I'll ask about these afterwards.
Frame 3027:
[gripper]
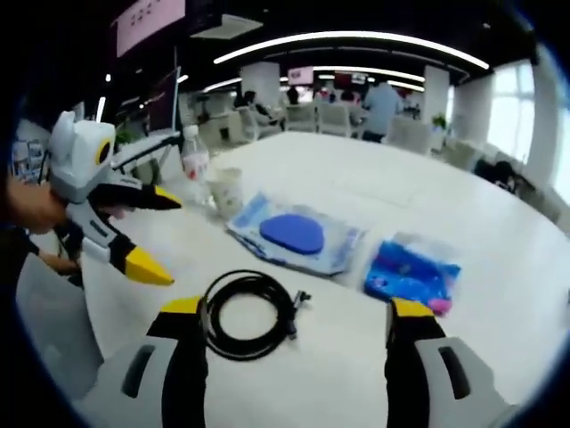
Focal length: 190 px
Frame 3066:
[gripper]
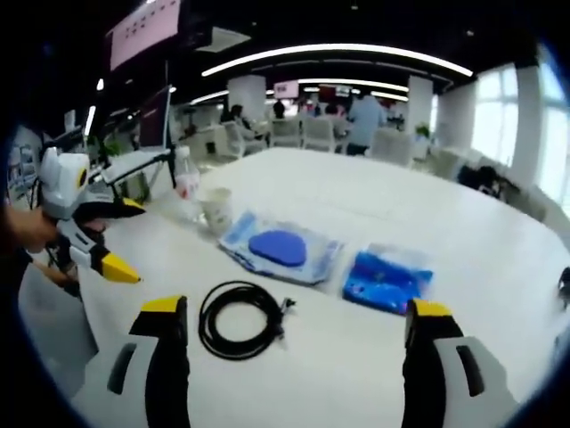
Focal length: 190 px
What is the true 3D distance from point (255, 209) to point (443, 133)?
about 581.2 centimeters

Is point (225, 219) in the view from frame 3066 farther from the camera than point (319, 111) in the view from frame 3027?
no

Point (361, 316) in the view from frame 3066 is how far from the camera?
about 21.9 centimeters

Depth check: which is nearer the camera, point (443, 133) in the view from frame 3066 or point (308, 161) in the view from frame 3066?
point (308, 161) in the view from frame 3066

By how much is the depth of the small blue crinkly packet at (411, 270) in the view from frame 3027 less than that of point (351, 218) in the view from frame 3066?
22.1 centimeters

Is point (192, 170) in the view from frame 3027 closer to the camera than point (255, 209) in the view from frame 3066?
yes

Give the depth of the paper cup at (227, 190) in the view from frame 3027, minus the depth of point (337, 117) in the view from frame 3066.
-214.9 centimeters

